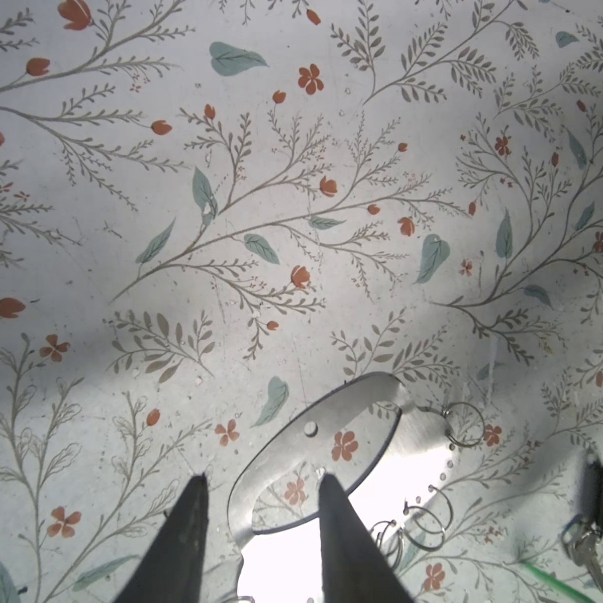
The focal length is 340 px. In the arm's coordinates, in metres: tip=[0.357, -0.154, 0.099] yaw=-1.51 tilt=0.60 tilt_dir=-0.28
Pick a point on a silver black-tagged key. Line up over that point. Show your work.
Silver black-tagged key: at (599, 493)
Spot straight below the gripper: (220, 422)
Gap right in the image ≈ 0.260 m
Gap up in the image ≈ -0.060 m
Image right, in the arm's axes = (cos(yaw), sin(yaw)) = (cos(-1.51), sin(-1.51)) = (0.061, -0.998)
Image up, in the arm's axes = (-sin(yaw), cos(yaw)) = (0.998, 0.061)
Move = gap right · image right + gap up · image up = 0.260 · (0.061, -0.998) + (-0.060) · (0.998, 0.061) = (-0.044, -0.263) m
Target = tip + move = (0.357, -0.154) + (-0.044, -0.263) = (0.313, -0.417) m
Distance to move = √((-0.044)² + (-0.263)²) = 0.267 m
Lined up before moving (within 0.02 m)? 0.267 ≥ 0.02, so no
